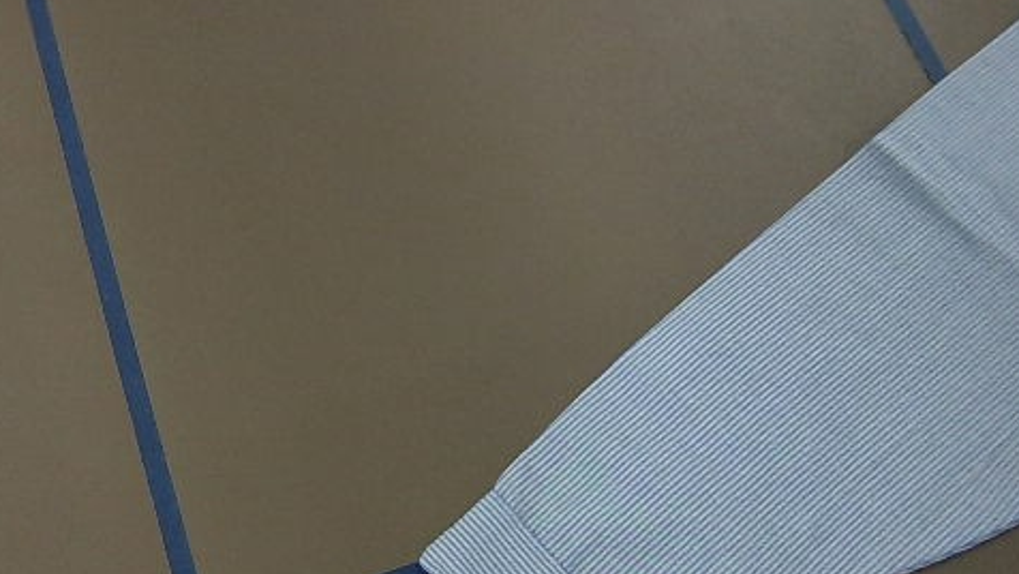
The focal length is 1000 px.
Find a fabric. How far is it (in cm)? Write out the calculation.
Pixel: (885, 388)
Opposite edges: (756, 242), (1003, 530)
Size in the image = √((1003 - 756)² + (530 - 242)²) = 379 px
Physical size ≈ 15.9 cm
Distance = focal length × physical size / size in the image = 1000 × 15.9 / 379 = 42.0 cm
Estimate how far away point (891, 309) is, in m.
0.441
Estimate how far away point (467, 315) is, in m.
0.447
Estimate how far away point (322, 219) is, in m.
0.463
